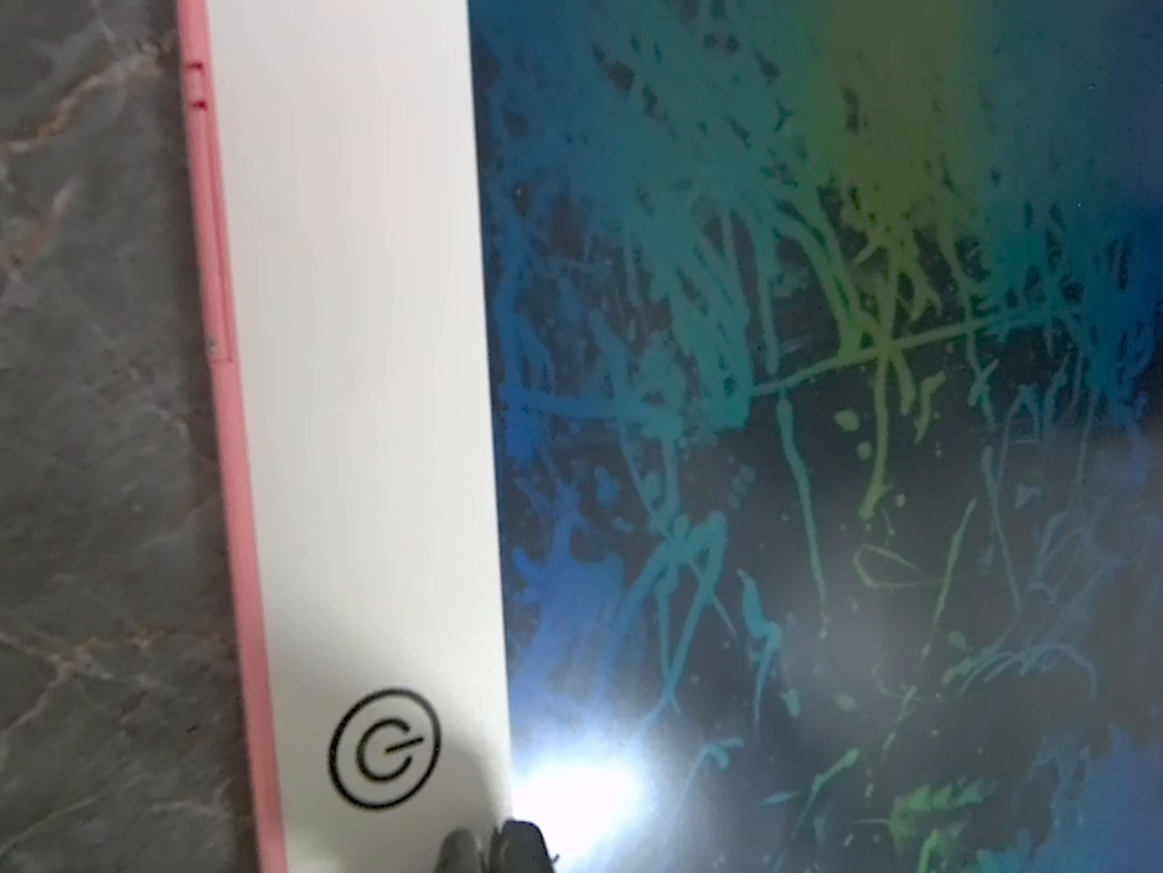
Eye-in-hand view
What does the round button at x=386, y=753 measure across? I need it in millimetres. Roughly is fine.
12
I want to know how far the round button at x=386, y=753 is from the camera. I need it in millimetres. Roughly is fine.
91
